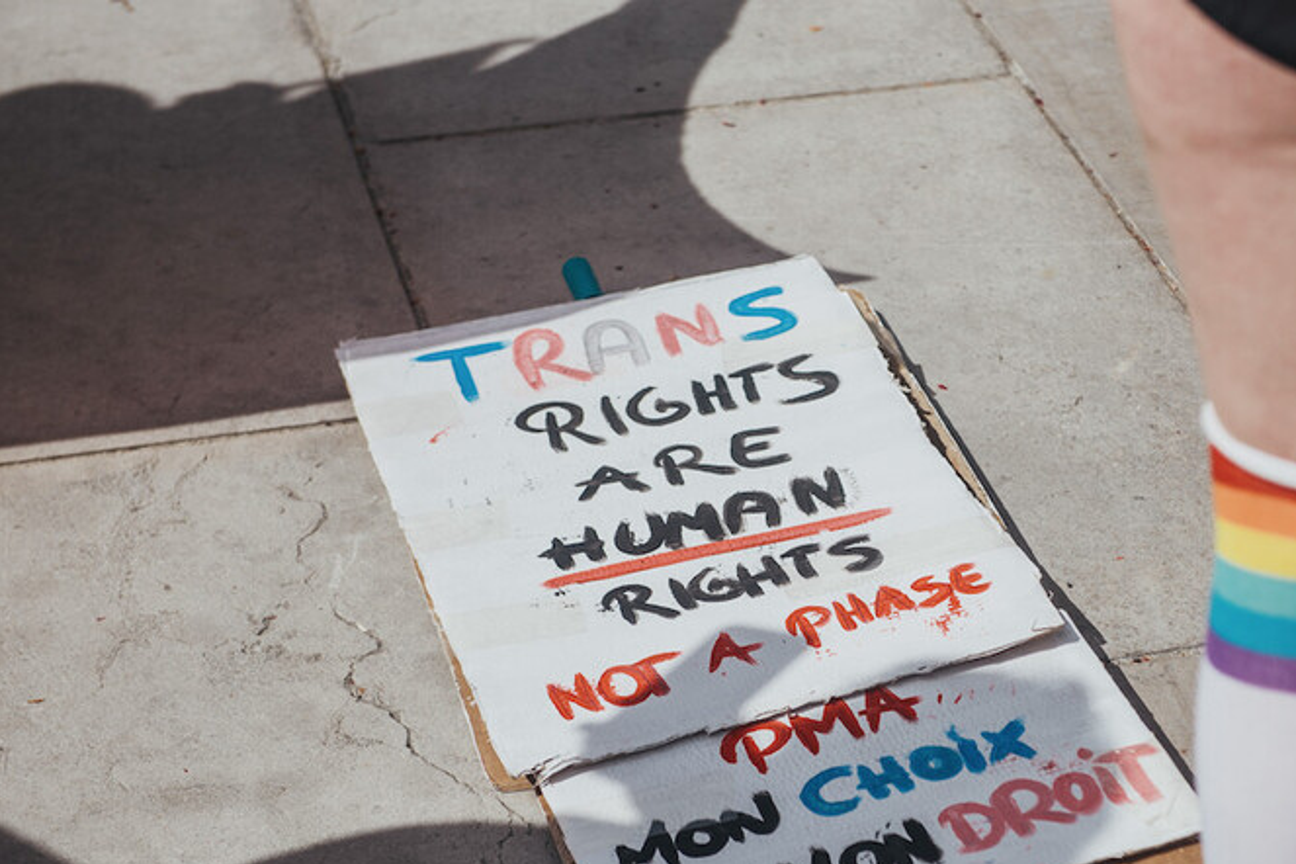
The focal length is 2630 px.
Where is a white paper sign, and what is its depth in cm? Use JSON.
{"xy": [679, 511], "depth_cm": 196.7}
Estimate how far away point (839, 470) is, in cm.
200.4
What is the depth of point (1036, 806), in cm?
173.7
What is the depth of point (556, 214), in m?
2.38
